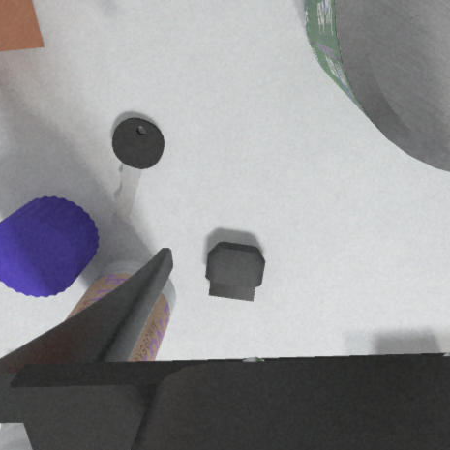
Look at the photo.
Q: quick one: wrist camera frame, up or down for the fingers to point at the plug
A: down
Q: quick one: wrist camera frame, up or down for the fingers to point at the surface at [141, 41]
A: up
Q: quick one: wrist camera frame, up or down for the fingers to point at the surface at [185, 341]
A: down
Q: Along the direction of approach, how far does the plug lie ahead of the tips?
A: approximately 2.9 inches
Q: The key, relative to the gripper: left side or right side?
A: left
